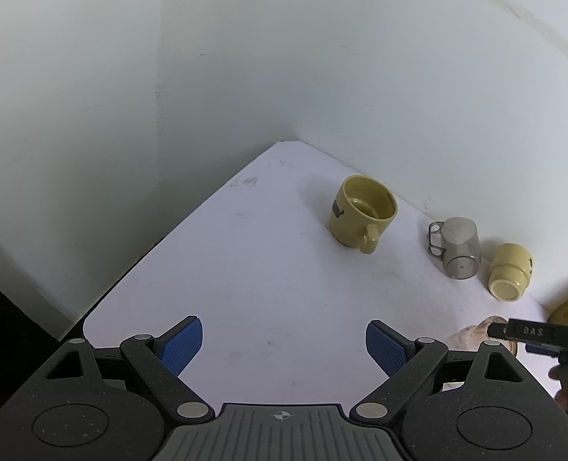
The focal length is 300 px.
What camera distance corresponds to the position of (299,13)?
0.41 meters

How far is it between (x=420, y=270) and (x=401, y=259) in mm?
38

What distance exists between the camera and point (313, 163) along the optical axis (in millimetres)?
543

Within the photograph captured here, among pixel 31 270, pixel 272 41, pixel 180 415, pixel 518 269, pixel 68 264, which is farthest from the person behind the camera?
pixel 68 264

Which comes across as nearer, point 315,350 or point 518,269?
point 315,350

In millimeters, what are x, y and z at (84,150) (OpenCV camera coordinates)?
(-422, -176, 523)

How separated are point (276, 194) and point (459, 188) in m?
0.32

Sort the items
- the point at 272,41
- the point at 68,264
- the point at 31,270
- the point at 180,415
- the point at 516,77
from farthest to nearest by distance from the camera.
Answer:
the point at 68,264 > the point at 31,270 > the point at 272,41 > the point at 516,77 > the point at 180,415

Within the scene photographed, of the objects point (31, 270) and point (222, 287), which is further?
point (31, 270)

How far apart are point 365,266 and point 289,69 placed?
1.195 feet

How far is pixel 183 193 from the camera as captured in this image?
0.88 meters

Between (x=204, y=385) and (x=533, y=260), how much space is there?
2.006 feet

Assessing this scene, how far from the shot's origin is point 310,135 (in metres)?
0.56

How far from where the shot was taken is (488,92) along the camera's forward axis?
1.113ft

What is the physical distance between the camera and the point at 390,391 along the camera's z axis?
0.06m

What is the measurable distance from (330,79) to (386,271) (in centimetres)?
33.2

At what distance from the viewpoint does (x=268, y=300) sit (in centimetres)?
35.7

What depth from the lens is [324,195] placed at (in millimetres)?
496

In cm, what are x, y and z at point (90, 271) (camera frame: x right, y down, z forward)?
(-56.7, 11.2, 74.7)

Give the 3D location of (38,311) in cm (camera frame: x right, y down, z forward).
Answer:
(-66.7, 20.6, 58.9)

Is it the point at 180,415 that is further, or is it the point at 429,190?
the point at 429,190

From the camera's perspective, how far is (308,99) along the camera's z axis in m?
0.51

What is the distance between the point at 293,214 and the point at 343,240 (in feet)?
0.28
